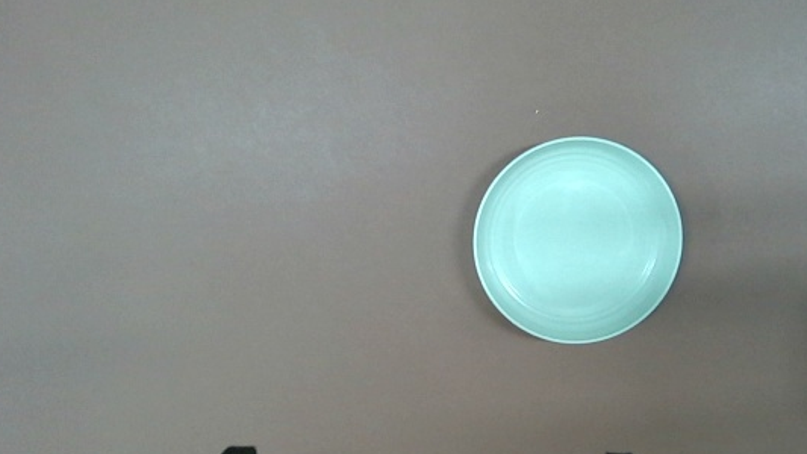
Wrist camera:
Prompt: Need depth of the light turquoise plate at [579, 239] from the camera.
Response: ~536 mm

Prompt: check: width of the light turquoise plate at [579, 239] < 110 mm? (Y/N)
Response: N

